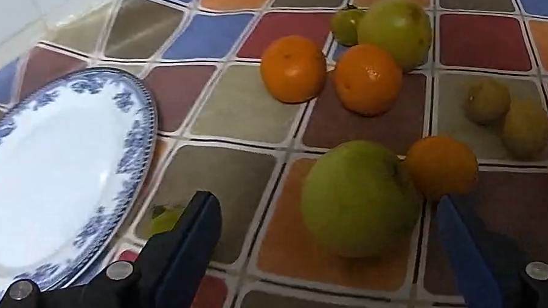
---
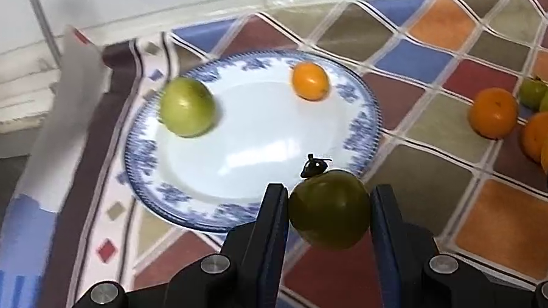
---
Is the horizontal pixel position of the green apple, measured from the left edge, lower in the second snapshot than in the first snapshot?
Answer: yes
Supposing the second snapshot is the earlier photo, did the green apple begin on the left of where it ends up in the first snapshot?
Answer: yes
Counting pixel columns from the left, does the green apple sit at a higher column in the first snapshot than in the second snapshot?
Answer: yes
